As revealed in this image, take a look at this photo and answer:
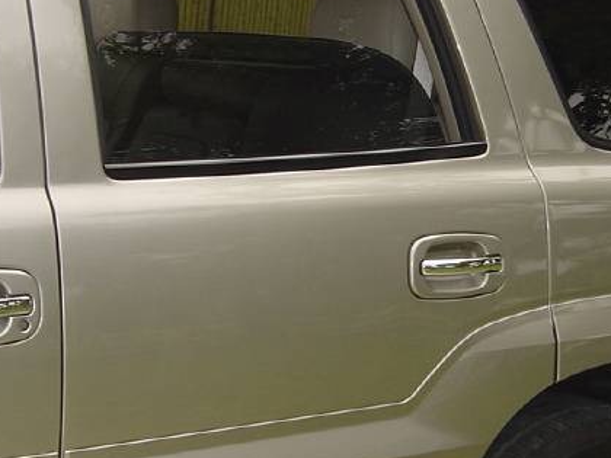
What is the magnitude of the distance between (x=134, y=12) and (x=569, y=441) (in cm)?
128

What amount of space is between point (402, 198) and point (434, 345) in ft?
0.91

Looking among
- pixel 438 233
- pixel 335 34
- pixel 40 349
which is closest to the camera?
pixel 40 349

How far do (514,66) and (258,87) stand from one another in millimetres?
517

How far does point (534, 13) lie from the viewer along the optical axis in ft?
10.3

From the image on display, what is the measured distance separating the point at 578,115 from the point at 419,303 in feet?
2.10

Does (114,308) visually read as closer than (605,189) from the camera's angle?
Yes

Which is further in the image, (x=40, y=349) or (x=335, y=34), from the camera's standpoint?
(x=335, y=34)

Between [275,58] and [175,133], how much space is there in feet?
1.41

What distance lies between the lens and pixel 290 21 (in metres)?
3.67

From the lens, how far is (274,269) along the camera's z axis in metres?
2.61

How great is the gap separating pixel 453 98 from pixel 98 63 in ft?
2.62

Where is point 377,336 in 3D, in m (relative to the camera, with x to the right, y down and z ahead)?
(0.13, 0.19, 2.73)

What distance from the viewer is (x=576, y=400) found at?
3241 mm

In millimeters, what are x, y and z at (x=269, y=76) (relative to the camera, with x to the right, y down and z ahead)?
(-69, -299, 3029)

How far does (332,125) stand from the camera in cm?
294

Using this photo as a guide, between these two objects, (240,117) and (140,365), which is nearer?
(140,365)

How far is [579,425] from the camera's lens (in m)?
3.11

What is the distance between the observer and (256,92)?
2.97 meters

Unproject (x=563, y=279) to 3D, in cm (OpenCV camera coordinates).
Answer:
(51, 10, 302)

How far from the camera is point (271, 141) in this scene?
2.83 meters

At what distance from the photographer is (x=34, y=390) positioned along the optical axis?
92.4 inches

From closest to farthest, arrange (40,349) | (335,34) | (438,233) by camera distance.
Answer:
1. (40,349)
2. (438,233)
3. (335,34)
